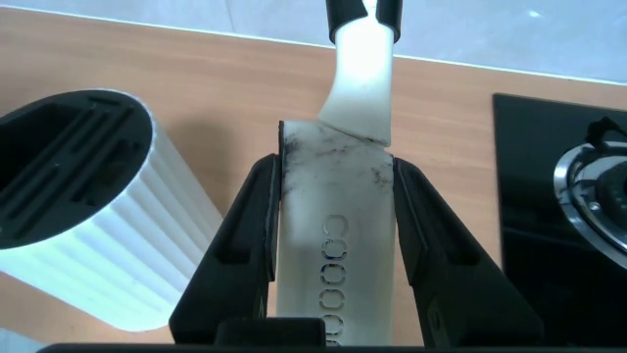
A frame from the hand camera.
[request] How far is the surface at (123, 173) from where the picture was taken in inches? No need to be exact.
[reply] The camera is separated from the surface at (123, 173) by 9 in.
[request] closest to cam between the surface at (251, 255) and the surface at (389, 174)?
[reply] In this photo, of the surface at (251, 255) and the surface at (389, 174), the one closer to the camera is the surface at (251, 255).
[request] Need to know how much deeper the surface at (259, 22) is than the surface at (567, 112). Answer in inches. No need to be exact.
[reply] The front-to-back separation from the surface at (567, 112) back to the surface at (259, 22) is 6 in.
